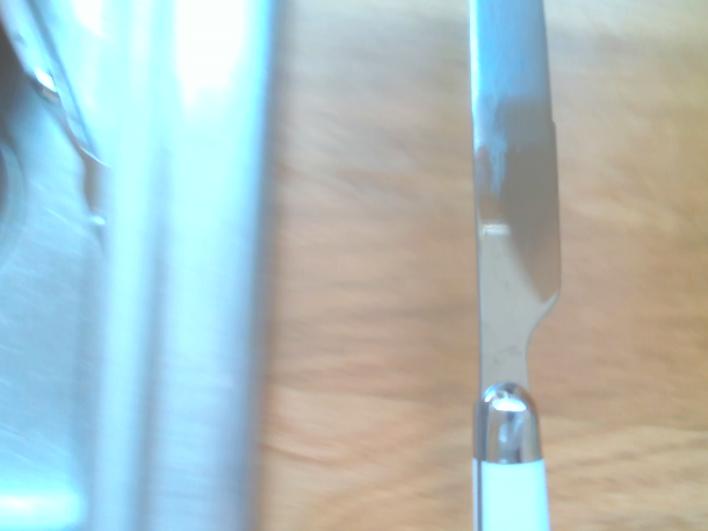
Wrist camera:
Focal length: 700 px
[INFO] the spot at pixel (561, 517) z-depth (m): 0.176
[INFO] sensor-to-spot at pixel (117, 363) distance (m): 0.178
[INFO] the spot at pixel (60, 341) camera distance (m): 0.382
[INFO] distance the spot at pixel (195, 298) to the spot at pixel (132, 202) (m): 0.030
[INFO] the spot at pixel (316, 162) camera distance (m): 0.179
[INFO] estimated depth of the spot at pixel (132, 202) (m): 0.180
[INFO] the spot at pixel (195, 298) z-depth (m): 0.176
